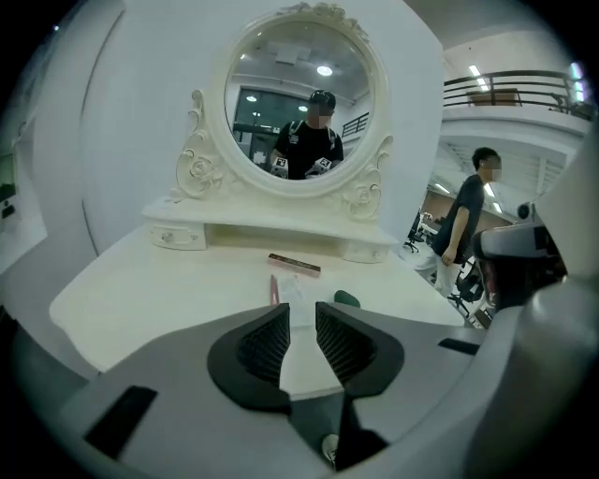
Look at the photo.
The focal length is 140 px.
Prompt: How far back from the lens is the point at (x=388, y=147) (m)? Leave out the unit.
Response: 0.378

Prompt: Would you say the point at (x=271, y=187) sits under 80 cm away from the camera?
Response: Yes.

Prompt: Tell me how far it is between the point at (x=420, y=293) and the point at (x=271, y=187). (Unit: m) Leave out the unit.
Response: 0.529

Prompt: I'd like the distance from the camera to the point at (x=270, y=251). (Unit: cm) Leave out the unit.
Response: 38.5

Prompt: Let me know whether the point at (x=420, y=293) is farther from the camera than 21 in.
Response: No.

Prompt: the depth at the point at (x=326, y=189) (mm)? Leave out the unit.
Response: 414

